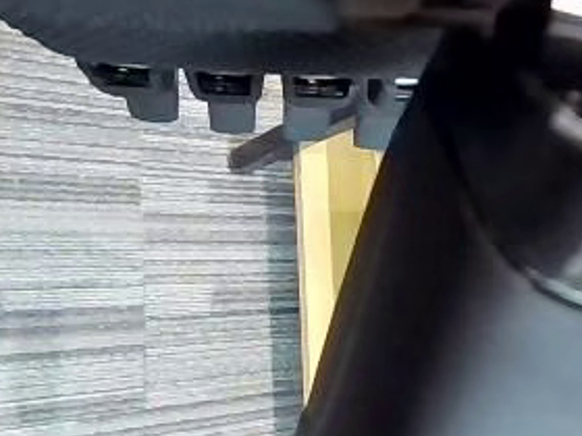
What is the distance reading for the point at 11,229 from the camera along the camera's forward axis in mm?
548

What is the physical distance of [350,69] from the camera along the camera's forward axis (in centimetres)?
7.3

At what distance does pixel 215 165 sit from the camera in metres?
0.65

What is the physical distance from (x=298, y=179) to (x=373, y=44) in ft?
1.73

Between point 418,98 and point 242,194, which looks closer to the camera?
point 418,98

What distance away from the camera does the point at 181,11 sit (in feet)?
0.19

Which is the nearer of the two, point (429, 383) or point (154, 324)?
point (429, 383)

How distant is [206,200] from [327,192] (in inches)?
5.36

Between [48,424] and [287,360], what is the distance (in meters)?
0.25

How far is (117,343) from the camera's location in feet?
1.92

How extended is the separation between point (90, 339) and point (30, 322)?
0.182 feet

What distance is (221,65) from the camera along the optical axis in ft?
0.26

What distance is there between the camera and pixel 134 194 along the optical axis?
0.60 metres

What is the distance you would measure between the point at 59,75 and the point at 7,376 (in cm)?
27.6

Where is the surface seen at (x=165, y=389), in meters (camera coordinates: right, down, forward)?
(-0.123, 0.168, 0.604)

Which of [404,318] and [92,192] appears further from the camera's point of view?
[92,192]

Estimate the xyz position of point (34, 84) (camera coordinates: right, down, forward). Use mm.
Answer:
(-236, -123, 565)

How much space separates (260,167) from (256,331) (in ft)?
0.57

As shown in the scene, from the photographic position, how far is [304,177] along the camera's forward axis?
58.3 centimetres

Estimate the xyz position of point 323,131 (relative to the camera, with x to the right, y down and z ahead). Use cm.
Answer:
(0.7, -1.8, 13.1)

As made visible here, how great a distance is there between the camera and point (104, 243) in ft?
1.93
